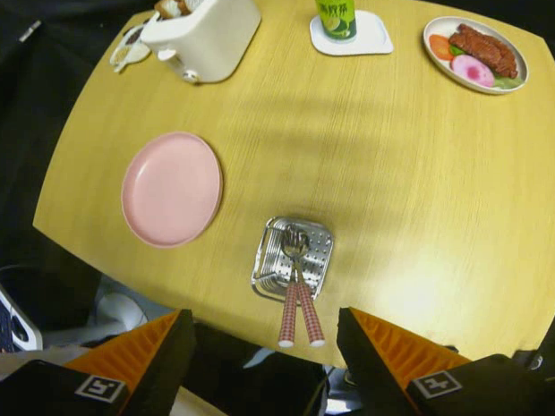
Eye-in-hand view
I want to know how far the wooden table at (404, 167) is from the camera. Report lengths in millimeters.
The depth is 376 mm.
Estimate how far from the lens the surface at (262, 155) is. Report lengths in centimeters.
It's 43.7 cm away.
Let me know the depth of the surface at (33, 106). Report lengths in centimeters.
Roughly 72.7 cm.
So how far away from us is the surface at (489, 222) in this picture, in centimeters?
It's roughly 32.9 cm from the lens.
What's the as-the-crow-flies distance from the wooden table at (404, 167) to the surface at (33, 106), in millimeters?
Looks like 1173 mm.
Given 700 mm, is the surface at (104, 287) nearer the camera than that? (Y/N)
N
